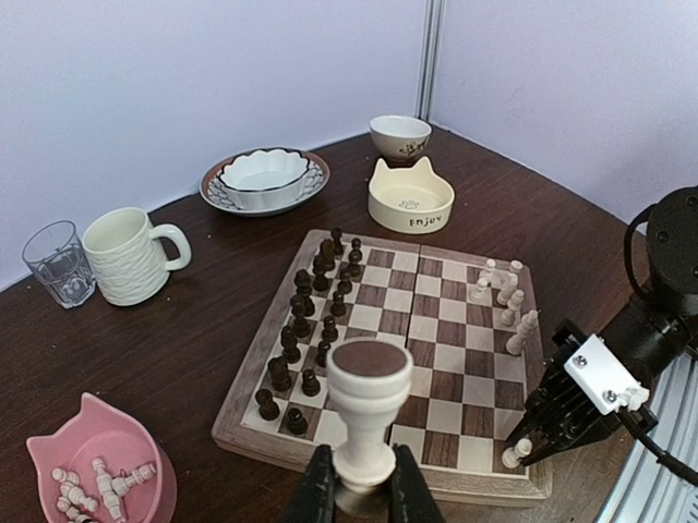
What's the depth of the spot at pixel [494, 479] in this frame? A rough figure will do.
About 25 centimeters.
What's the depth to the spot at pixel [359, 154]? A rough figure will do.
About 70 centimeters.
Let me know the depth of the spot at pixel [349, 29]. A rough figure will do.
About 63 centimeters.
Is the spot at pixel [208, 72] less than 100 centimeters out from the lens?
Yes.
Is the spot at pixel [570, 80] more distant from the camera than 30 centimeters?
Yes.
